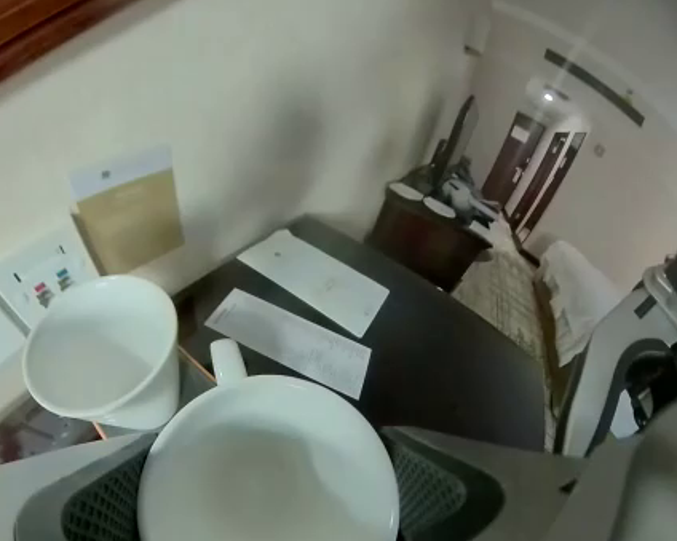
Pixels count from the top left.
(1) how far away is the surface at (x=198, y=94) from the camera in this shot
(Unit: inches) Number only.
Solution: 7.5
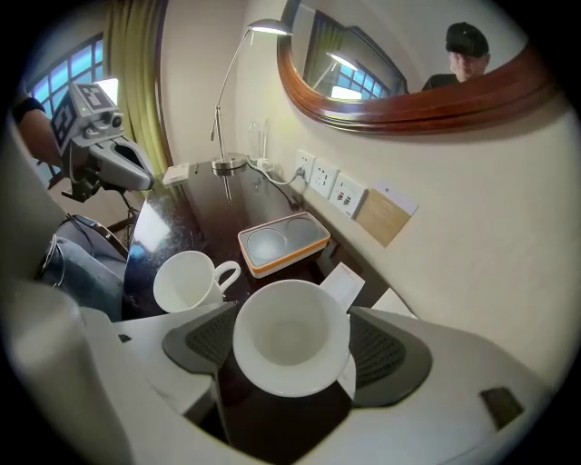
(2) how far away is the surface at (x=340, y=206) from the camera in this shot
(Unit: inches) Number only.
Solution: 13.7
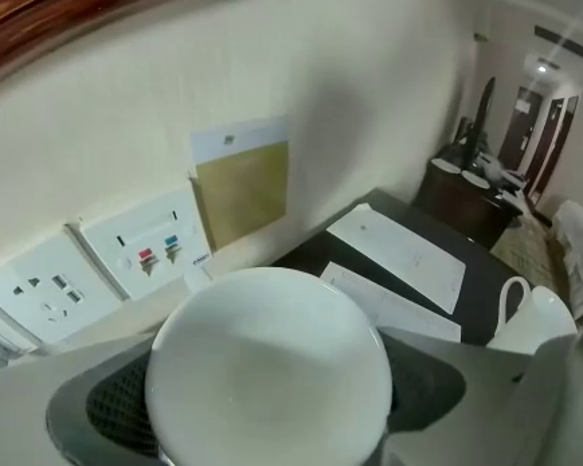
(3) how far away is the surface at (x=378, y=312) from the camera in this shot
(Unit: inches) Number only.
Solution: 8.7
